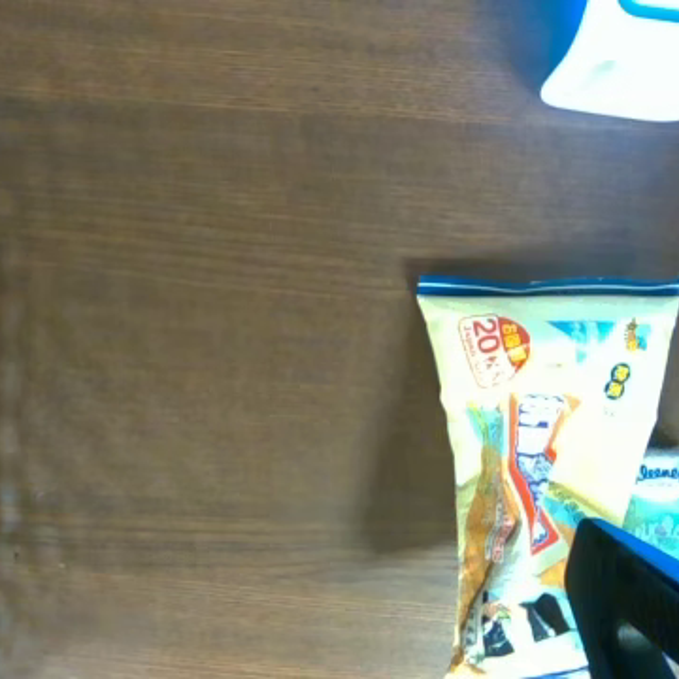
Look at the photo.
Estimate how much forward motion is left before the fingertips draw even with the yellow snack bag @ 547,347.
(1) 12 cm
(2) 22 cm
2
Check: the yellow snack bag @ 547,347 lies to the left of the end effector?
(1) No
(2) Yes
1
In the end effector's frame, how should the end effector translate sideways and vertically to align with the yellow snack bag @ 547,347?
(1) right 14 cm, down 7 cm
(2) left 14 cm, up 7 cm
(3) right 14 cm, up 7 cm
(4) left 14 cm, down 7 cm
1
